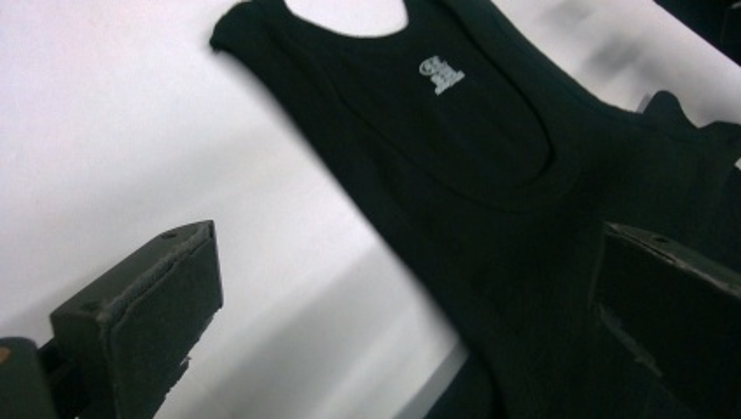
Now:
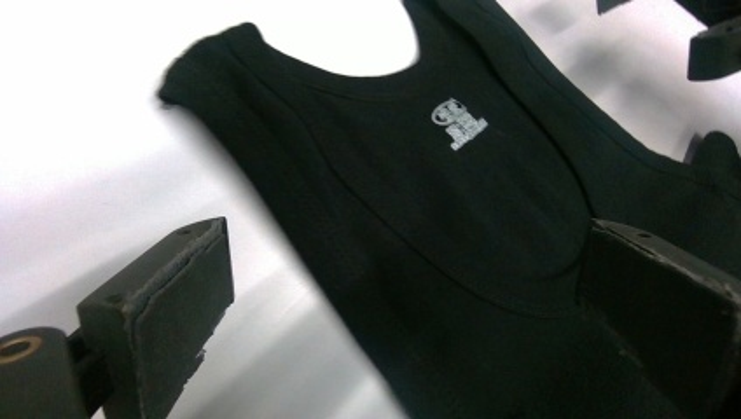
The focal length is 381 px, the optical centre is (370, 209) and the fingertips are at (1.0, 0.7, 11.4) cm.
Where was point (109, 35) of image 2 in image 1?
out of view
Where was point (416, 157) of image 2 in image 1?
[408, 97]
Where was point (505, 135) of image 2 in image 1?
[479, 84]
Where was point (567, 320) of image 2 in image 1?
[527, 215]
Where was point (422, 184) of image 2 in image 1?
[412, 115]
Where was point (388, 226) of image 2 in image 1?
[388, 141]
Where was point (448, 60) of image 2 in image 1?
[431, 26]
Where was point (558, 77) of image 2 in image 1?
[523, 42]
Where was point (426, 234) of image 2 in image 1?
[417, 149]
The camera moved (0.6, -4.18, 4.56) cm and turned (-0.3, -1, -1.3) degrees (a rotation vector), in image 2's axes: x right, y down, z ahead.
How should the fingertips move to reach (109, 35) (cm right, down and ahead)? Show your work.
Match in image 1: out of view, so can't triangulate
Depth ~ 14.8 cm
Right of the camera ~ -10.3 cm
Down from the camera ~ -6.9 cm
From the fingertips = (right, down, depth) - fingertips = (-10.3, -6.9, 14.8) - (1.0, 0.7, 11.4) = (-11.3, -7.6, 3.4) cm
If I closed now, would that point be between the fingertips? no
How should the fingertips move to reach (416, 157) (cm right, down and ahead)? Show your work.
Match in image 1: (408, 97)
Lens distortion: small
With the camera's turn undone = (408, 97) rotated by (0.3, 1, 1.3) degrees = (417, 96)
Shift in y = 96 - 157 = -61 px
Pixels from centre = 96 - 209 = -113 px
Depth = (focal length * move down - pixels from centre * move ahead) / shift = (381 * (-4.18) - (-113) * 4.56) / (-61) = (-1592.58 - (-515.28)) / (-61) = -1077.3 / (-61) = 17.7 cm
Right of the camera = (x - centre x) * depth / focal length = (416 - 370) * 17.7 / 381 = 2.1 cm
Down from the camera = (y - centre y) * depth / focal length = (157 - 209) * 17.7 / 381 = -2.4 cm
From the fingertips = (right, down, depth) - fingertips = (2.1, -2.4, 17.7) - (1.0, 0.7, 11.4) = (1.1, -3.1, 6.3) cm
If I closed now, would that point be between the fingertips? no
